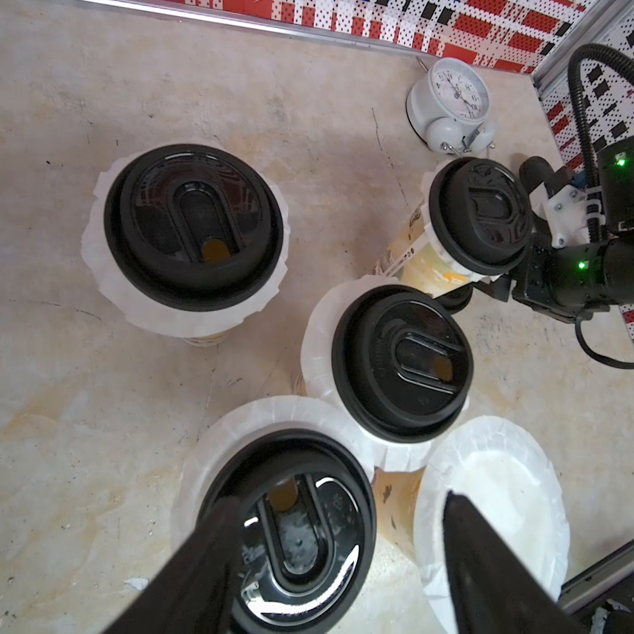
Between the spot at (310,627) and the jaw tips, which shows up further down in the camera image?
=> the spot at (310,627)
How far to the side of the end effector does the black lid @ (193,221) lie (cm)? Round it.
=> left 7 cm
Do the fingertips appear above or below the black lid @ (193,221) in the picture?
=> below
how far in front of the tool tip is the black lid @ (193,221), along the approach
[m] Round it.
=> 0.12 m
